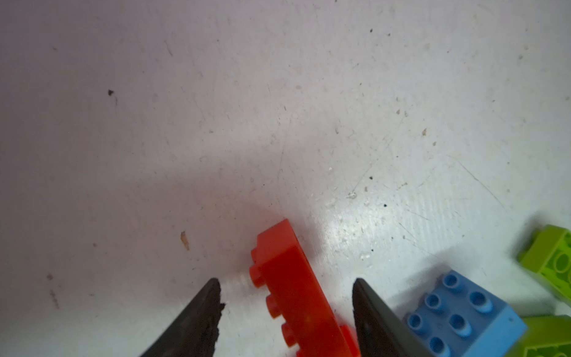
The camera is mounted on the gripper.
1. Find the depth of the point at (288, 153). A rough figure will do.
about 11 cm
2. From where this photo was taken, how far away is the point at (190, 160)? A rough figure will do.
about 11 cm
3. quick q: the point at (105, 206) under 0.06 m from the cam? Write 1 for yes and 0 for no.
0
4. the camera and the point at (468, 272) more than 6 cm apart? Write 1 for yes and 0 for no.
1
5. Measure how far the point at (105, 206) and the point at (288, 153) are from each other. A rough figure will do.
about 10 cm
